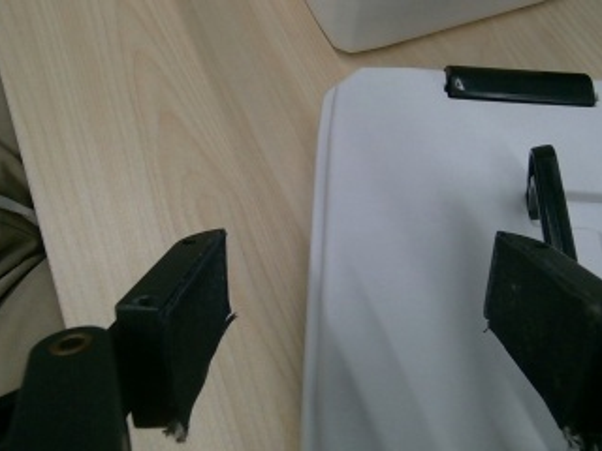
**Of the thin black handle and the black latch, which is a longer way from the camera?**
the black latch

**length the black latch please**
about 69 mm

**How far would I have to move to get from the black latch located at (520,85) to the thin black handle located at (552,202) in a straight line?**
about 87 mm

